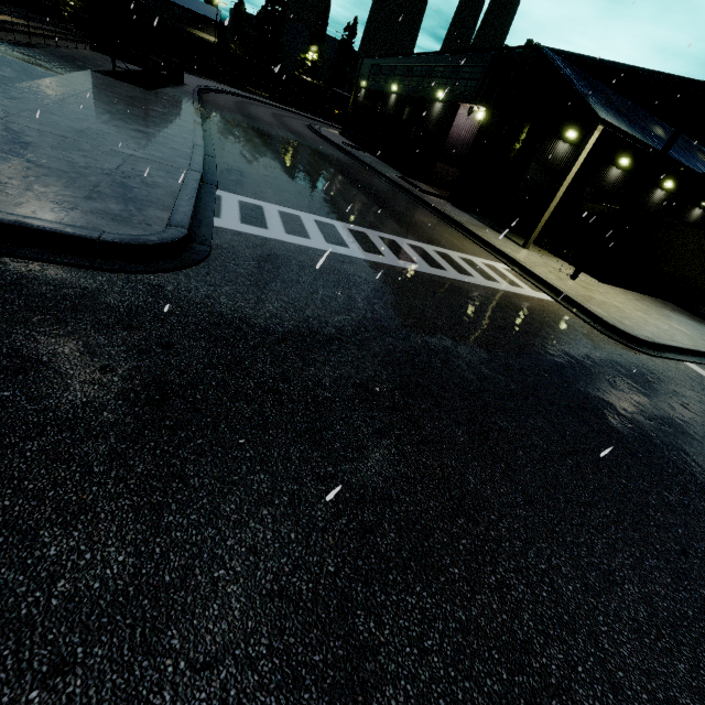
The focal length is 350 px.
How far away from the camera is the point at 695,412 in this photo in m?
7.65

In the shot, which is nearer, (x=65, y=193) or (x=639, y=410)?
(x=65, y=193)

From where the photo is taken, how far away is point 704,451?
629 cm

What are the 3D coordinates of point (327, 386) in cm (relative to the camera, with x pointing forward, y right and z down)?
(439, -31, 42)

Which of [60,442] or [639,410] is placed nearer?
[60,442]

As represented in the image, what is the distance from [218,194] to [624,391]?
1060cm

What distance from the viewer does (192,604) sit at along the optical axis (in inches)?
88.0

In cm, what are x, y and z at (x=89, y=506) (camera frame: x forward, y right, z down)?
(249, -186, 109)

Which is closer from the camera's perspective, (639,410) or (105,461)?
(105,461)

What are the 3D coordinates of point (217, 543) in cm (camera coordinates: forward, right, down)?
(256, -98, 139)

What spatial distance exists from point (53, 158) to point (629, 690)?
36.0 ft

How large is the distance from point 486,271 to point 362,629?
37.6ft

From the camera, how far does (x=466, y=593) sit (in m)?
2.85

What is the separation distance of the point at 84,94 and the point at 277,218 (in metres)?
10.5

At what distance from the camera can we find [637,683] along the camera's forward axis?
2.71m

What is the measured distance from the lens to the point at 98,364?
353cm

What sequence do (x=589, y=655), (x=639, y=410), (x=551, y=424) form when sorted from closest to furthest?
(x=589, y=655)
(x=551, y=424)
(x=639, y=410)

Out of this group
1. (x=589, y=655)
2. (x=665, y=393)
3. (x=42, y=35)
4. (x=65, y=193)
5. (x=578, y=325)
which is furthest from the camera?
(x=42, y=35)

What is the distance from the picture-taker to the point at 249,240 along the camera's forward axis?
7391 millimetres

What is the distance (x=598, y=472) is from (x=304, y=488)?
13.5ft

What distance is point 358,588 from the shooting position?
262cm

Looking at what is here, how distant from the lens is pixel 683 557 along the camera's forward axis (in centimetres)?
396

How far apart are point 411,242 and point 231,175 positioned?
6.18 meters
